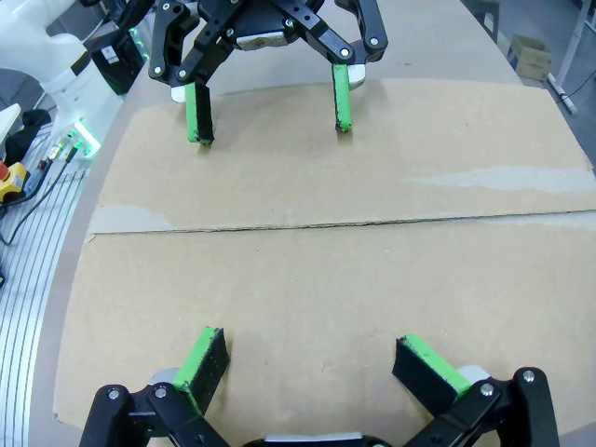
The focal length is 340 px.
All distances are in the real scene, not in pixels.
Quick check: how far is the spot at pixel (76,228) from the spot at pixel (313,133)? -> around 30.8 cm
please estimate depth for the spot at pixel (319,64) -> around 41.3 cm
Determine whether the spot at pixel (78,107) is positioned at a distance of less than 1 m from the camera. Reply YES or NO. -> YES
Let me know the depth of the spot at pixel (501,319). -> around 13.7 cm
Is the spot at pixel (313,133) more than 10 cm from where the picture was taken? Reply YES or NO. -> YES
